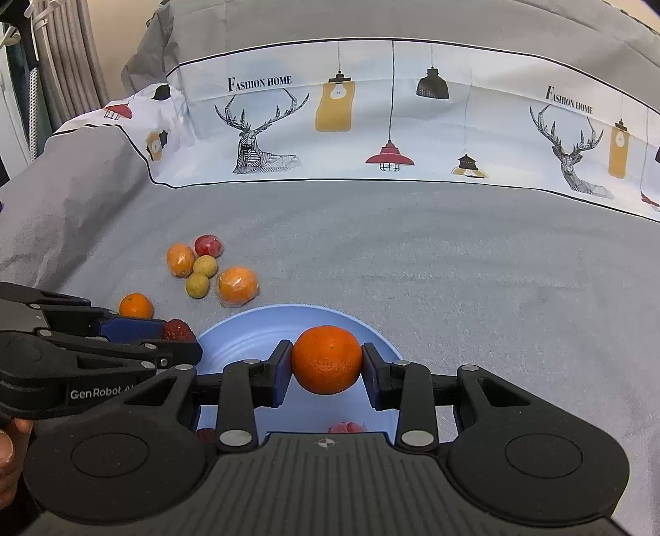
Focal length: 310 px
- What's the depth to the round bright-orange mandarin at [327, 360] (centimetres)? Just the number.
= 12.4
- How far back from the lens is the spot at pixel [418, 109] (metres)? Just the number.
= 0.456
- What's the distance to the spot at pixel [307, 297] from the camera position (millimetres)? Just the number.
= 305
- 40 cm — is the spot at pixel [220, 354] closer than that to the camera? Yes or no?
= yes
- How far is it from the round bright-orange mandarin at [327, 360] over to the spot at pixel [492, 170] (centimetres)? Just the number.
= 48.0
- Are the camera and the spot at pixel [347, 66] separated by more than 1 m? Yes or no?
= no
